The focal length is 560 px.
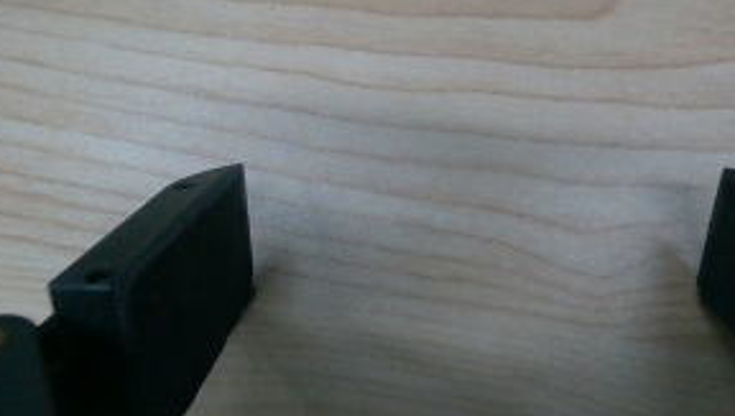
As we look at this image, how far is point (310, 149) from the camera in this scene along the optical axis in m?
0.115

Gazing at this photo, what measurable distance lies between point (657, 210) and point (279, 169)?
0.244 ft

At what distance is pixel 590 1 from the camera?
12.4 cm

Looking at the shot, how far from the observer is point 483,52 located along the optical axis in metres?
0.121

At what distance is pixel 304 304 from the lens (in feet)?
0.333

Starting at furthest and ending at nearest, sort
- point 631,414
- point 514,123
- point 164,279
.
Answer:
point 514,123 > point 631,414 > point 164,279

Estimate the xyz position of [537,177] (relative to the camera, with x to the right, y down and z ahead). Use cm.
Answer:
(3.4, -0.6, 10.7)

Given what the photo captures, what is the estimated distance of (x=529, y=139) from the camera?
0.111 m

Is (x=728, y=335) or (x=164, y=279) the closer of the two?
(x=164, y=279)

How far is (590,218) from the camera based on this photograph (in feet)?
0.337

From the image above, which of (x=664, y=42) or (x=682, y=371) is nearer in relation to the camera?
(x=682, y=371)

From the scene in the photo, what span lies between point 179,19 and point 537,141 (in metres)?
0.087

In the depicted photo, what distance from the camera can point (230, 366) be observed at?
99 millimetres

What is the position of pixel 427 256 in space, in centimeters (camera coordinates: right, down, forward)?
(1.1, 0.9, 10.3)

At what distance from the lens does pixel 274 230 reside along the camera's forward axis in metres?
0.108

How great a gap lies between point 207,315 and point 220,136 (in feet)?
0.161

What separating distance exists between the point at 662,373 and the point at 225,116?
97mm

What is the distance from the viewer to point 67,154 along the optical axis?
4.70 inches

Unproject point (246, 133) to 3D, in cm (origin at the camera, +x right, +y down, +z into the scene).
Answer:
(-2.5, -1.6, 11.8)

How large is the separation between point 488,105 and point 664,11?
0.051 m

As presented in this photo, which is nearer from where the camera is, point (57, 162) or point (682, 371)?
point (682, 371)

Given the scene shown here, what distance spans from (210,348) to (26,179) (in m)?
0.065

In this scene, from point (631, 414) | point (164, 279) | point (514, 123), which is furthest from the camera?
point (514, 123)
